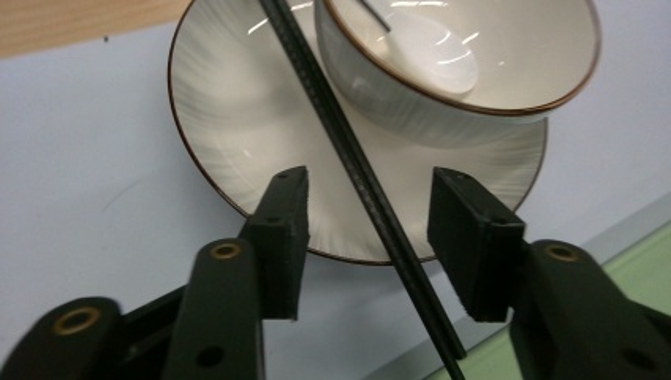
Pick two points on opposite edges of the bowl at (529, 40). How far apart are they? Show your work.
Actual size ~ 10.1 cm
Opposite edges: (328, 74), (592, 74)
Apparent size = 592 - 328 = 264 px
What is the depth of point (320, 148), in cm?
17.3
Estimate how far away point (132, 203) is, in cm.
15.7
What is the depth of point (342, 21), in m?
0.113
